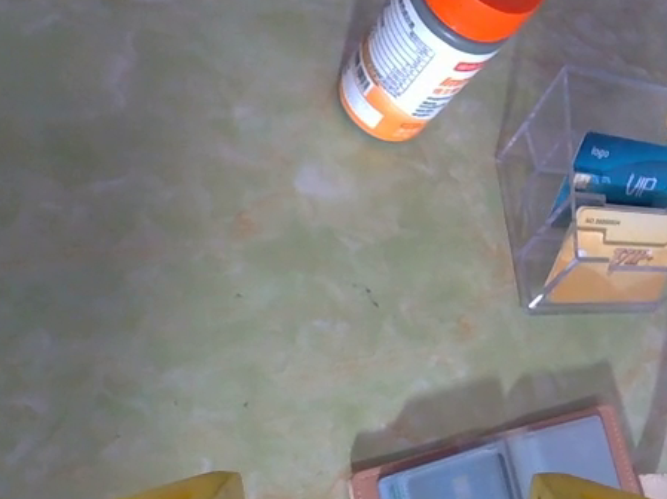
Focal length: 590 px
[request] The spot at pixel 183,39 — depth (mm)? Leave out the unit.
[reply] 296
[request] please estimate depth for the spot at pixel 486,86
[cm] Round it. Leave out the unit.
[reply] 36
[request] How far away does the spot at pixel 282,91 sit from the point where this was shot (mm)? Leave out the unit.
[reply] 306
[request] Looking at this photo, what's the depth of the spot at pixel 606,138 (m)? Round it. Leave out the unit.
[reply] 0.30
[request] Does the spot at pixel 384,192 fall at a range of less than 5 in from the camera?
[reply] No.
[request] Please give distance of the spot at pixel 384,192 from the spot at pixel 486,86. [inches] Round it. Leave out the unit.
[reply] 4
